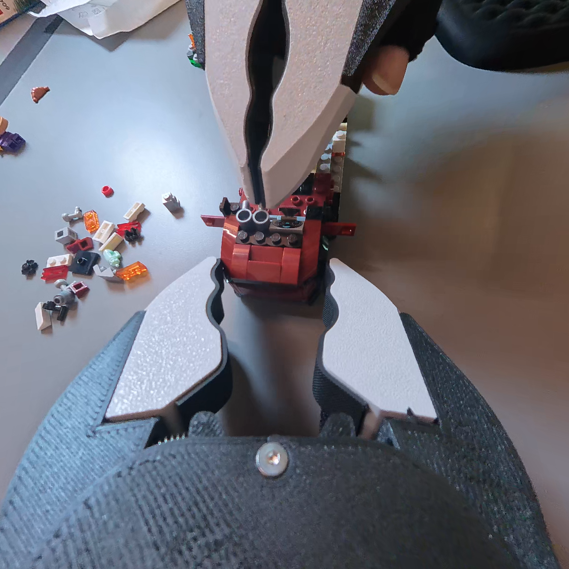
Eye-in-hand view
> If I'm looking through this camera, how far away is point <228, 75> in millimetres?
around 100 mm
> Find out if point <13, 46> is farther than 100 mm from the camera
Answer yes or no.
yes
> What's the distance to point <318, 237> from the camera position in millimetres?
around 125 mm
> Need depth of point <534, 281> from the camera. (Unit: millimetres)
around 142 mm
